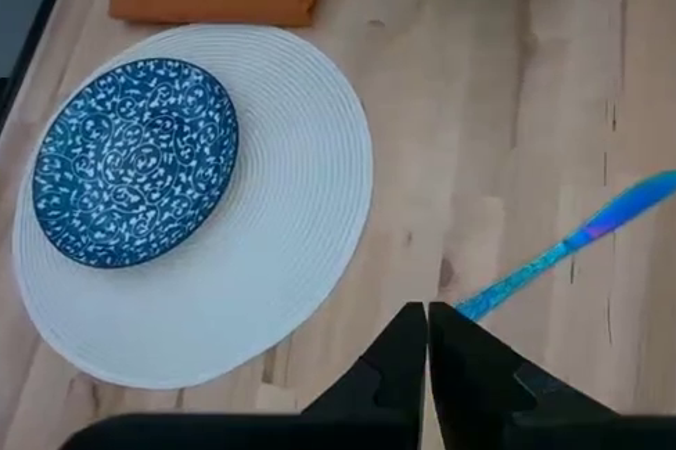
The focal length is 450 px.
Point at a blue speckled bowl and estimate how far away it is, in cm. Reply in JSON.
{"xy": [136, 157], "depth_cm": 43.6}
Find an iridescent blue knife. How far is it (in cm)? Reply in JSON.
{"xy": [657, 187], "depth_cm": 35.2}
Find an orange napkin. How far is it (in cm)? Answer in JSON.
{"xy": [226, 9], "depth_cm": 46.8}
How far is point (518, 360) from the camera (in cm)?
7.4
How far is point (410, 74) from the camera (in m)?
0.418
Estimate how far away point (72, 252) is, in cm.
40.4
